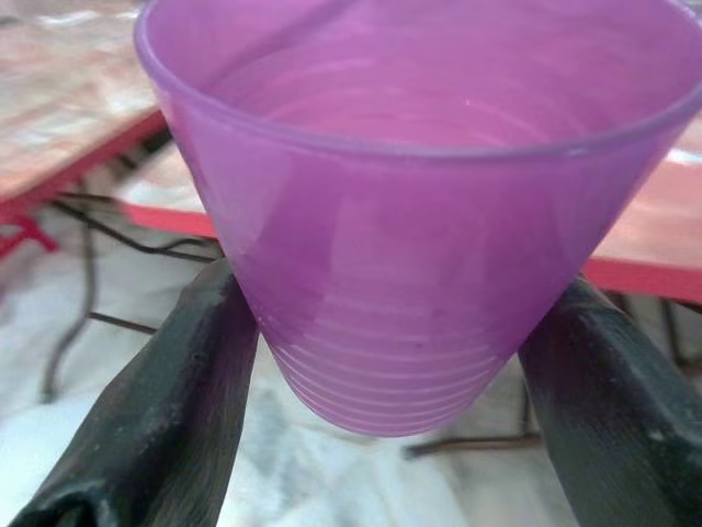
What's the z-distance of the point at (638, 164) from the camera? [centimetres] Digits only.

5.1

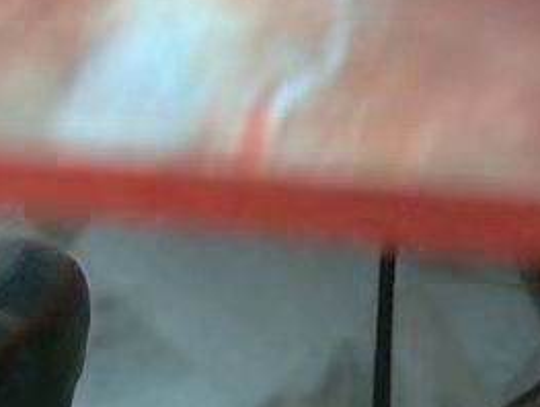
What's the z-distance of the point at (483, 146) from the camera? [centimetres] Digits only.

16.1

